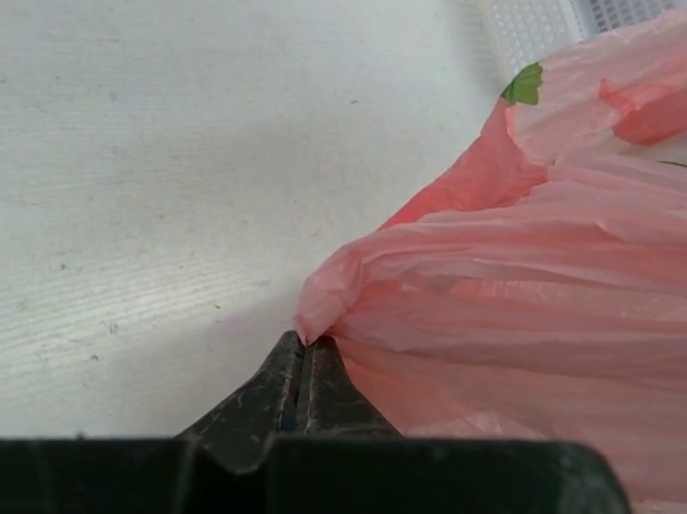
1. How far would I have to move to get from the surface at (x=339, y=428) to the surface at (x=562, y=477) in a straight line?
Approximately 2.2 in
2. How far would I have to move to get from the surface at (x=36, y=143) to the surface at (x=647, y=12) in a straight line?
Approximately 26.6 in
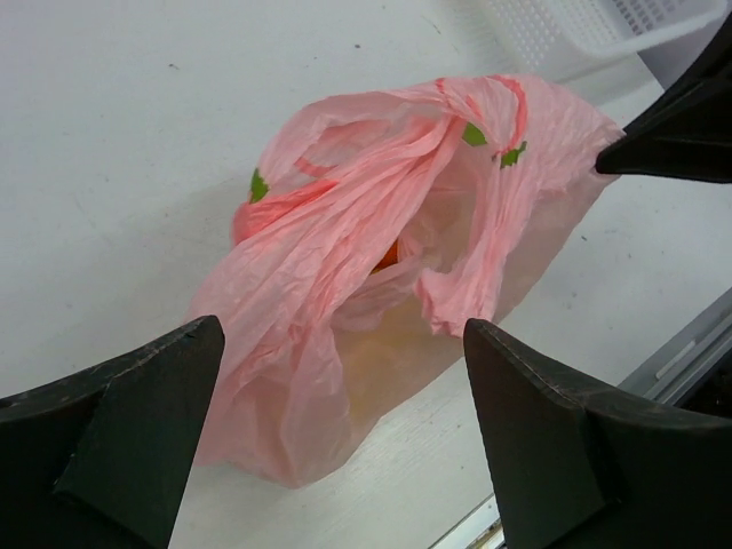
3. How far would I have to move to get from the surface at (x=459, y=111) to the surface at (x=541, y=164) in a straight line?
Approximately 2.5 in
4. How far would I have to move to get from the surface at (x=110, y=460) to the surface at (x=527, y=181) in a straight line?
Approximately 9.5 in
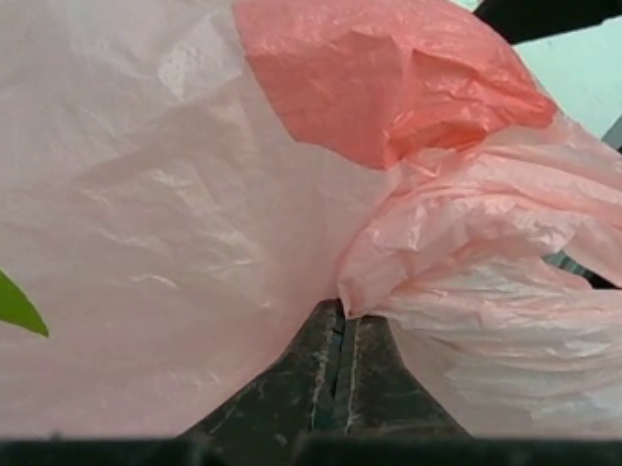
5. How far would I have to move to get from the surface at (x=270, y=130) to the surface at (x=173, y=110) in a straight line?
Approximately 1.0 in
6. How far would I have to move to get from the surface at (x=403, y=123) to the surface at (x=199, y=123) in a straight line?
Approximately 1.9 in
